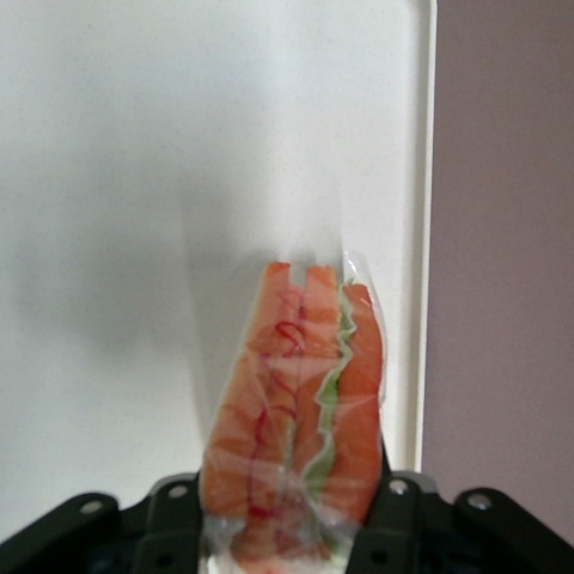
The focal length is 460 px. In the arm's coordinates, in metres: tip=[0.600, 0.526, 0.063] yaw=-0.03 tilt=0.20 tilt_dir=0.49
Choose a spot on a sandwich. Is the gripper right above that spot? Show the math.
Sandwich: pixel (299, 401)
Spot straight below the gripper: (305, 445)
Offset right in the picture ≈ -0.004 m
Offset up in the picture ≈ 0.022 m
Picture right, in the arm's axes = (cos(yaw), sin(yaw)) = (cos(-0.03), sin(-0.03)) = (1.000, -0.030)
Picture up, in the arm's axes = (-sin(yaw), cos(yaw)) = (0.030, 1.000)
Move = offset right * picture right + offset up * picture up = -0.004 * (1.000, -0.030) + 0.022 * (0.030, 1.000) = (-0.003, 0.022) m
Goal = tip + move = (0.600, 0.526) + (-0.003, 0.022) = (0.597, 0.548) m
Distance to move = sqrt((-0.003)^2 + 0.022^2) = 0.022 m
Lined up (within 0.02 m)? 0.022 >= 0.02, so no
